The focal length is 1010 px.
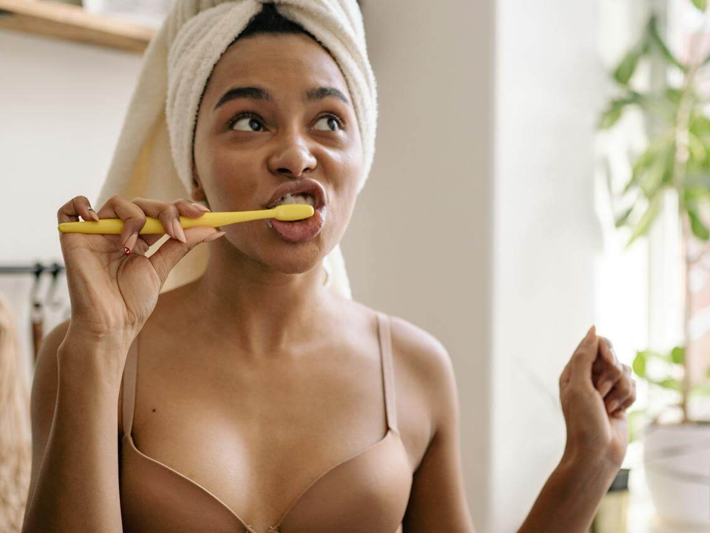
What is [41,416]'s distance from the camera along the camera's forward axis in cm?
93

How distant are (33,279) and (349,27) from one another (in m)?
0.60

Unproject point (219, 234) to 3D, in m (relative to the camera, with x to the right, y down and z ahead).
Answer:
(-0.12, -0.03, 0.88)

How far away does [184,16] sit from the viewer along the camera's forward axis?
1.05 m

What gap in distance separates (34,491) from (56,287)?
21.8 inches

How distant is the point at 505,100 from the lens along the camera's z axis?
1.60 meters

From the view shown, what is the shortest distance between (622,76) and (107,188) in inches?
44.9

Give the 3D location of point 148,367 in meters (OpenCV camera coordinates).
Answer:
(-0.19, 0.10, 0.98)

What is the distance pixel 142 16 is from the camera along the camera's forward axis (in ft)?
4.72

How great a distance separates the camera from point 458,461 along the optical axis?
3.68ft

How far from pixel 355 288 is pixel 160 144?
2.43 ft

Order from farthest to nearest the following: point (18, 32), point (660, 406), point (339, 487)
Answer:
point (660, 406) → point (18, 32) → point (339, 487)

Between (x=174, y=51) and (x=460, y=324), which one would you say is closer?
(x=174, y=51)

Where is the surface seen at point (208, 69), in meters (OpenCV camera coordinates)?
(-0.14, -0.19, 0.98)

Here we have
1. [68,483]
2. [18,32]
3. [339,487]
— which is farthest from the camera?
[18,32]

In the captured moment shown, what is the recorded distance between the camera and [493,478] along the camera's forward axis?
1.60 m

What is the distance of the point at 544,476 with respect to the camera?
1.74 m

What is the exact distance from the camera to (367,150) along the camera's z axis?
1053 millimetres

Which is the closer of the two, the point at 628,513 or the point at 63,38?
the point at 63,38

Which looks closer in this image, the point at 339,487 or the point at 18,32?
the point at 339,487

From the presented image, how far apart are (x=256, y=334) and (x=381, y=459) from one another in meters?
0.18

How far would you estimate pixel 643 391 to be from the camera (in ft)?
6.38

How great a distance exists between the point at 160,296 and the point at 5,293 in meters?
0.35
